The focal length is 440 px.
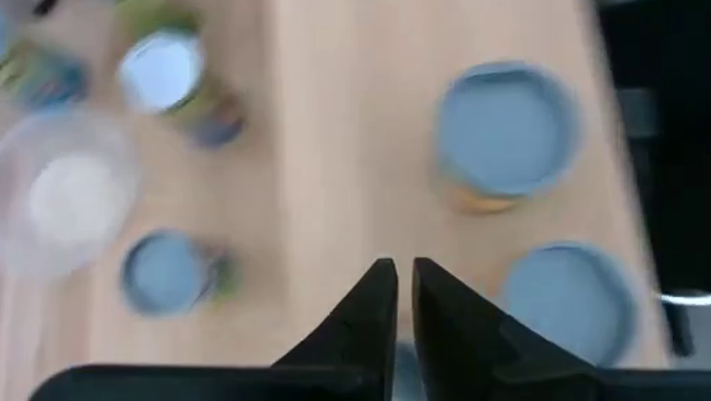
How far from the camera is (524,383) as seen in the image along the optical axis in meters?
0.049

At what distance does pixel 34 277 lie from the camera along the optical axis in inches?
17.05

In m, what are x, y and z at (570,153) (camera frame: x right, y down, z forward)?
(0.097, -0.021, 0.197)

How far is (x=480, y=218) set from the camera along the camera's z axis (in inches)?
9.89

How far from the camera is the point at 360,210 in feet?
0.853

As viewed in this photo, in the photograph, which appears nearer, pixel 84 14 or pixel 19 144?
pixel 19 144

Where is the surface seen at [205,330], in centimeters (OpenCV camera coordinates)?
(-13.7, 11.9, 40.5)

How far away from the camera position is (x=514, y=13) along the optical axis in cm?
27.3

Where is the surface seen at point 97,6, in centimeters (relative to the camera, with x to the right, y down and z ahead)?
(-28.7, -21.6, 48.9)

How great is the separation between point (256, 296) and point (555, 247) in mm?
275

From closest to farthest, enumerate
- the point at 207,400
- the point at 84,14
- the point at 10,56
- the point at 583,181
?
1. the point at 207,400
2. the point at 583,181
3. the point at 10,56
4. the point at 84,14

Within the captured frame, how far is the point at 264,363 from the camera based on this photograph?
39.3 cm

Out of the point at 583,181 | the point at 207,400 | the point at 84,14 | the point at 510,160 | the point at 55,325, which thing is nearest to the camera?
the point at 207,400

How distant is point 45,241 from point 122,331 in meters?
0.118

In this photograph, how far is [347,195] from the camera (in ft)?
0.862

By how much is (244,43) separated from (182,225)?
197 mm

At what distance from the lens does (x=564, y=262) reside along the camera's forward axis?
0.218 metres

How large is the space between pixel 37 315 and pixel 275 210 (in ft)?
0.824

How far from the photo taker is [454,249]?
0.818 ft

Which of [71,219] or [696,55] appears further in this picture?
[696,55]

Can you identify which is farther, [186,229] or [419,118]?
[186,229]

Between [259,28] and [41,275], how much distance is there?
32.9 cm

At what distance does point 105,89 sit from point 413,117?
36.6cm
